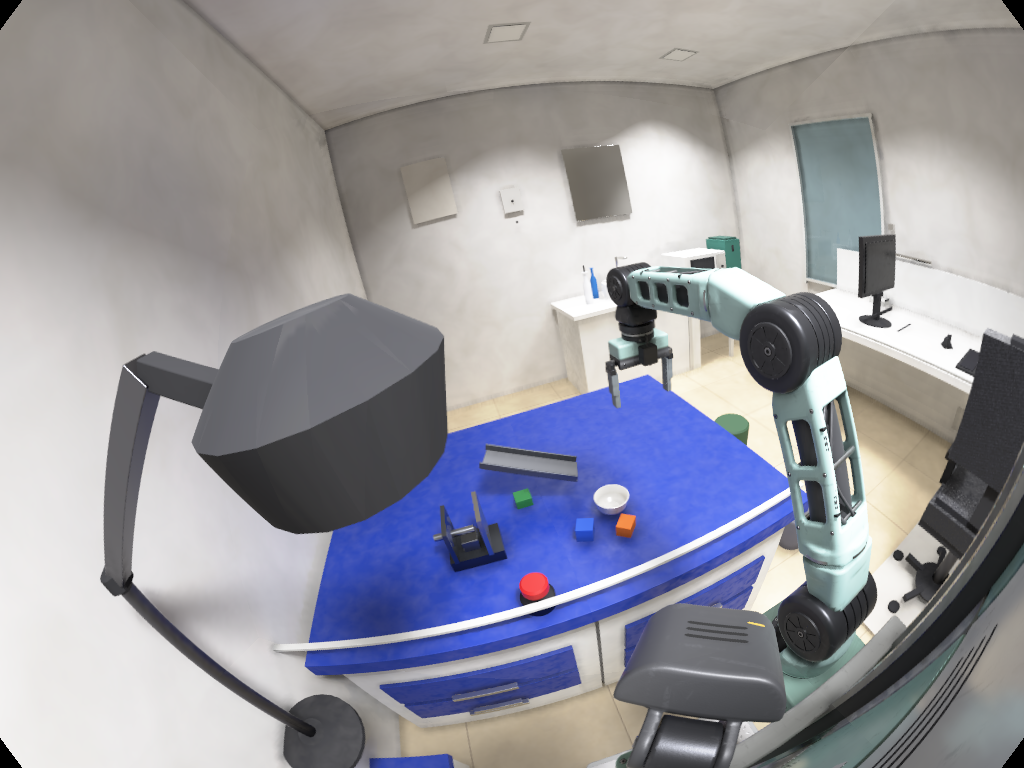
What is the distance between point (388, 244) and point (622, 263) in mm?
2280

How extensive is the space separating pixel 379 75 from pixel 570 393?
318.2 cm

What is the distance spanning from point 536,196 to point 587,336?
1399 mm

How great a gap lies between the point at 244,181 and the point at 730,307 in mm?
1784

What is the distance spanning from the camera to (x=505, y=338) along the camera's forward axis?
3.622m

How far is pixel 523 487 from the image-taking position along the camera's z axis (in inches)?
50.58

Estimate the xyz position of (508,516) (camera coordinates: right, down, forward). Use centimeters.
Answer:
(-1.1, 43.0, 116.6)

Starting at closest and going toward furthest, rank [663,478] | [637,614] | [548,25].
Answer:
[637,614], [663,478], [548,25]

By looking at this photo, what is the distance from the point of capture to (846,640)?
0.870 ft

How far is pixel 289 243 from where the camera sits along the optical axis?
5.308 feet

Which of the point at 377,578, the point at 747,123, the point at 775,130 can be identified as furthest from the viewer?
the point at 747,123

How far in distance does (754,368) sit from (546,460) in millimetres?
881

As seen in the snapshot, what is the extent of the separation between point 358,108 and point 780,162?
13.089ft

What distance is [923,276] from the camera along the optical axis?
1.518 meters

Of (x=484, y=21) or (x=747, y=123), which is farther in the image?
(x=747, y=123)

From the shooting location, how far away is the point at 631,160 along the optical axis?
317.4 cm

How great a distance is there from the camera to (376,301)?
10.639 ft

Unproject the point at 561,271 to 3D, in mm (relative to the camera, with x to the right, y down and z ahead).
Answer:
(477, -1083, 3482)

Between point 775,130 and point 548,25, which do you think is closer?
point 548,25

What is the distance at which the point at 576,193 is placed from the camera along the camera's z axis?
10.445 feet

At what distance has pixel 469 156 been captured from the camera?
2.920 m

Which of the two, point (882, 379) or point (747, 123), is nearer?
point (882, 379)

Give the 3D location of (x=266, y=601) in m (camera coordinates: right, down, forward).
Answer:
(-0.690, 0.611, 0.771)
